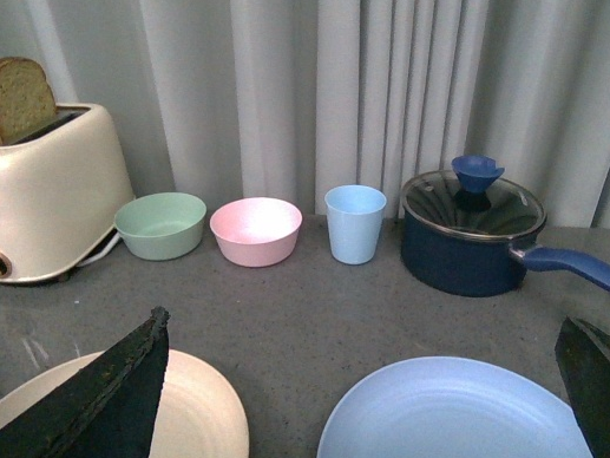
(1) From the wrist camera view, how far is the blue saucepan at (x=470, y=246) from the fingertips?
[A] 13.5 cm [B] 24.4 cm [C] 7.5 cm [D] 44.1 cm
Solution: D
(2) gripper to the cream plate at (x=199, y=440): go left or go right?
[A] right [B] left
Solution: B
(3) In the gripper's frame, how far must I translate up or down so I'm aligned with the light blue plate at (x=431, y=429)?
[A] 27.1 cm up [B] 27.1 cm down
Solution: B
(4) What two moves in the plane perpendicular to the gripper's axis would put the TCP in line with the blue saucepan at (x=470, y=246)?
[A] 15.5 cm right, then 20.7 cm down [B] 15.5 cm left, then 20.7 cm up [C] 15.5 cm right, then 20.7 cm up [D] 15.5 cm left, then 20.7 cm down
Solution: A
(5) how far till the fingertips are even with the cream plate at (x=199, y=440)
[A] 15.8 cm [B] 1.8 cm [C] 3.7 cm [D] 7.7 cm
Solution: A
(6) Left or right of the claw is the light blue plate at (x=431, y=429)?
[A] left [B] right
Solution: B
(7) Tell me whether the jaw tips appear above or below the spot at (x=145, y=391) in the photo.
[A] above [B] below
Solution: A
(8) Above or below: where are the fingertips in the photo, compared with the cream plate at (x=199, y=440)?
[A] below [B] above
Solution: B
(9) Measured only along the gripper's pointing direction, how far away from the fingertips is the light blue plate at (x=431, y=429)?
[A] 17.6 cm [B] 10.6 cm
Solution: A
